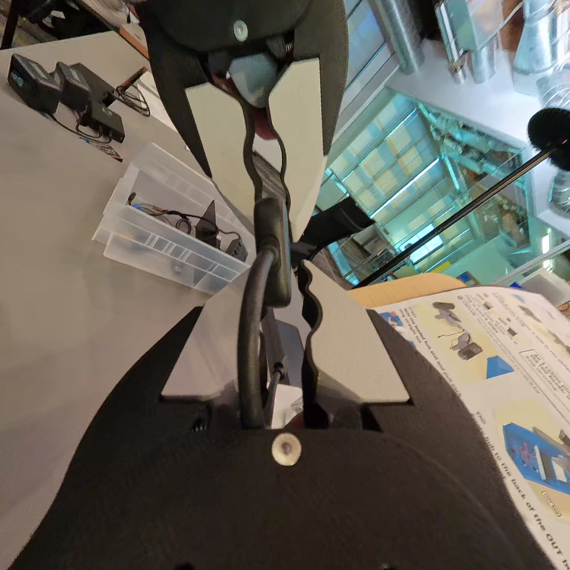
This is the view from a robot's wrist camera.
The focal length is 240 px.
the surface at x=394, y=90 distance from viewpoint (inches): 159.7
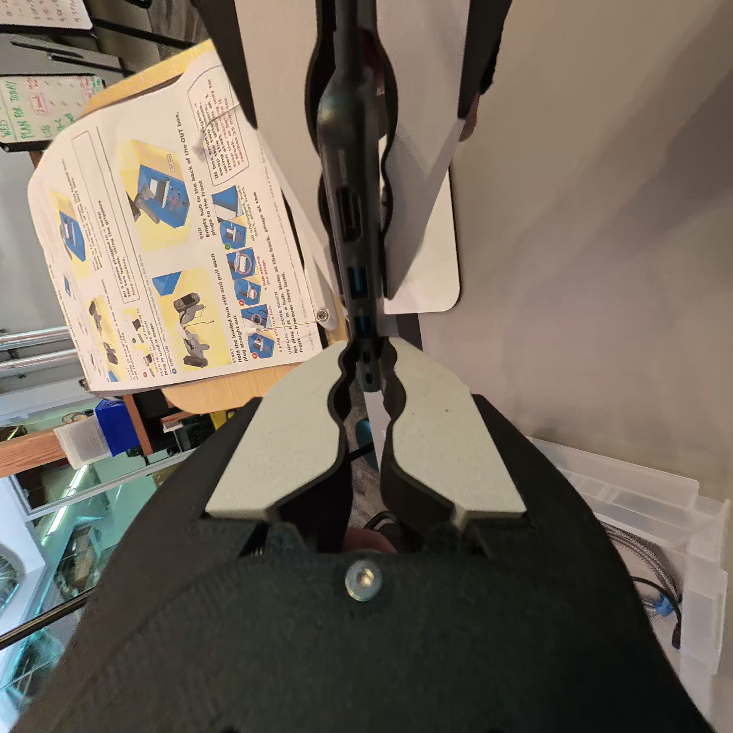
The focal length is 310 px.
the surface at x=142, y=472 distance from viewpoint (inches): 130.9
